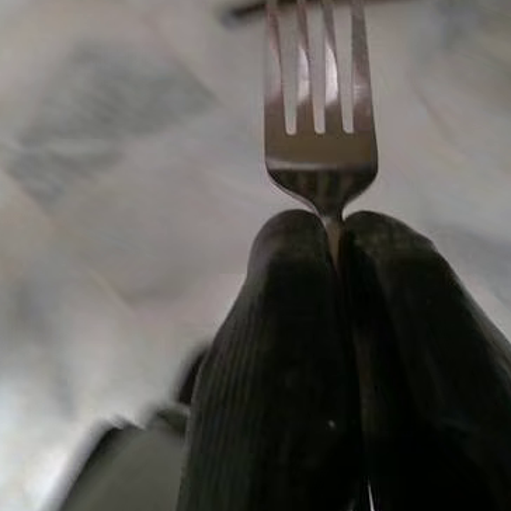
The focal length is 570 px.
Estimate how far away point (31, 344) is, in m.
0.656
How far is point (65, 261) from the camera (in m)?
0.672
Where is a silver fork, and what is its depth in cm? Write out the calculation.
Pixel: (323, 167)
Endpoints: (264, 122), (372, 118)
Apparent span = sqrt((372 - 264)**2 + (122 - 118)**2) = 108 px
True span ~ 2.2 cm
Distance from the camera = focal length * true span / apparent span = 570 * 2.2 / 108 = 11.6 cm
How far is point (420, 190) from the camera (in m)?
0.695
